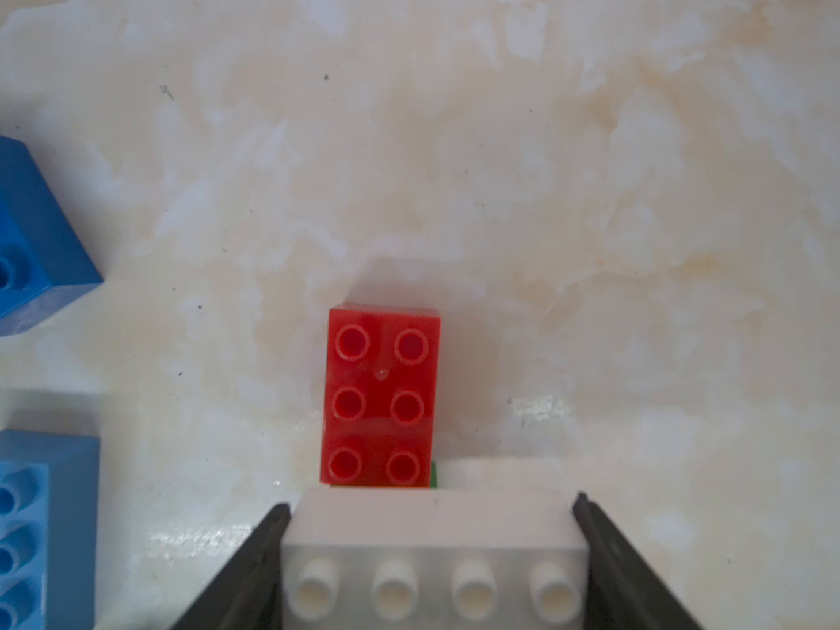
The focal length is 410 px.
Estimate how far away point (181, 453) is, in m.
0.14
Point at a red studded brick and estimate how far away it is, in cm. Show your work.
Position in the image: (384, 399)
Endpoints: (325, 393), (434, 401)
Apparent size = √((434 - 325)² + (401 - 393)²) = 109 px
Actual size ≈ 3.1 cm
Depth = focal length × actual size / apparent size = 410 × 3.1 / 109 = 11.7 cm
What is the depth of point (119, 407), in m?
0.14
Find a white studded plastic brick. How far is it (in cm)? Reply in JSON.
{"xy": [432, 557], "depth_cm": 7.6}
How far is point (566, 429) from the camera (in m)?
0.14
